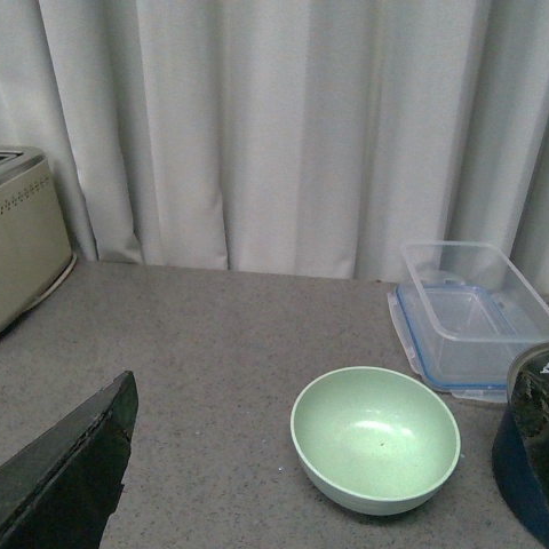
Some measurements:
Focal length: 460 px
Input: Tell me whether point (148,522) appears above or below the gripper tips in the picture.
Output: Below
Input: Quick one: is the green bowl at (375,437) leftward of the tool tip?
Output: No
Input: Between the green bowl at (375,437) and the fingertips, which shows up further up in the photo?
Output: The fingertips
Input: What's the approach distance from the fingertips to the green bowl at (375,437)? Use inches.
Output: 8.4 in
